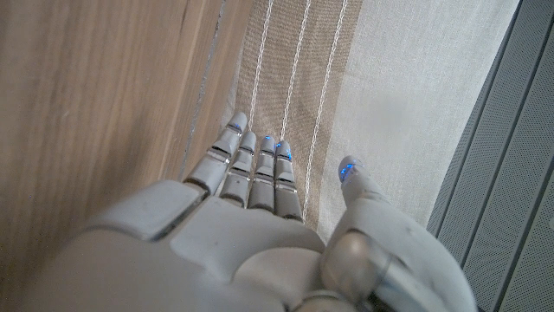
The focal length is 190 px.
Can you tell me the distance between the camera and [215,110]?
0.46m

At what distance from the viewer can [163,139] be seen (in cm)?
22.9

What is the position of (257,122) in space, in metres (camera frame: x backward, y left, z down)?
(-0.589, 0.069, -0.113)

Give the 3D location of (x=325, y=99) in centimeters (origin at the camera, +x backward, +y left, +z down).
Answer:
(-59.9, -13.9, -18.2)

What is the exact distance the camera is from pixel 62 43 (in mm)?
94

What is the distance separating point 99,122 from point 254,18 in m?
0.55

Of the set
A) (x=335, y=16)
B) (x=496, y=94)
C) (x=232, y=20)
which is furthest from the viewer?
(x=496, y=94)

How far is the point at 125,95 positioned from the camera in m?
0.14

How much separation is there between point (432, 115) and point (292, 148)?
478mm

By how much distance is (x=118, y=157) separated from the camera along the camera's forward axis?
0.16 metres

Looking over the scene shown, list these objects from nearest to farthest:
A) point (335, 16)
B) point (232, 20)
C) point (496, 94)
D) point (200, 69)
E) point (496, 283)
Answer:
point (200, 69) → point (232, 20) → point (335, 16) → point (496, 283) → point (496, 94)

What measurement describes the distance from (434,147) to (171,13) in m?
0.79

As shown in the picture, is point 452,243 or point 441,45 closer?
point 441,45

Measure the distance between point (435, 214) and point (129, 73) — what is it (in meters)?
1.62

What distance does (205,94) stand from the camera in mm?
343

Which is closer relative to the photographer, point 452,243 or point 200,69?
point 200,69

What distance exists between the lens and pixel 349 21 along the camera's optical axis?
573 mm

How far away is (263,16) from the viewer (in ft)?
1.81

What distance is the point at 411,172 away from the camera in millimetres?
664

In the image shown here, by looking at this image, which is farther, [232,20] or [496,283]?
[496,283]

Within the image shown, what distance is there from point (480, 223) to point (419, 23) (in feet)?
3.42

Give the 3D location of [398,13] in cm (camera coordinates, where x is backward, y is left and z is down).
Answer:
(-58.3, -35.6, -41.5)

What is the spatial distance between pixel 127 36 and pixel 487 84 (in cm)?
172.4
